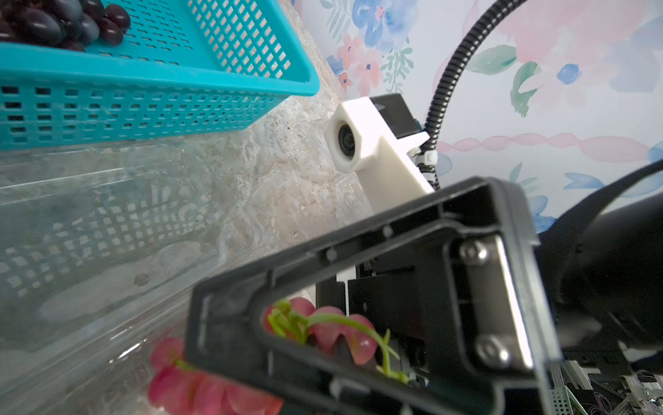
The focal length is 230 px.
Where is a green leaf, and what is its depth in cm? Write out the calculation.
Location: (496, 59)
Edges: (487, 49), (496, 73)
Apparent span = sqrt((496 - 487)^2 + (73 - 49)^2) = 26 px
Actual span ≈ 4.7 cm
Depth = focal length * actual span / apparent span = 230 * 4.7 / 26 = 41.6 cm
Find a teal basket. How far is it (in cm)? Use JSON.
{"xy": [111, 100], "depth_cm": 14.2}
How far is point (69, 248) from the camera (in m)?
0.154
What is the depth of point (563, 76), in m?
0.408
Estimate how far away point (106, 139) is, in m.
0.182
